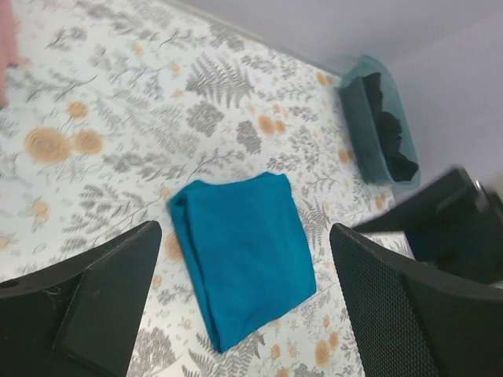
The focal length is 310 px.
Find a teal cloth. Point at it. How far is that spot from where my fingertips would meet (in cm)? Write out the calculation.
Where the fingertips would meet: pixel (242, 228), depth ≈ 14.9 cm
Teal cloth: pixel (240, 232), depth ≈ 43.6 cm
Ahead = object depth − fingertip depth = 43.6 − 14.9 = 28.7 cm
Right of the fingertips ≈ -0.6 cm
Down from the fingertips ≈ 3.9 cm
Straight-line distance = √(ahead² + right² + down²) = √(28.7² + (-0.6)² + 3.9²) = 29.0 cm
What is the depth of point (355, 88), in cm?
74.7
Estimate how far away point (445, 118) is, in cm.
82.0
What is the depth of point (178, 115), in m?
0.44
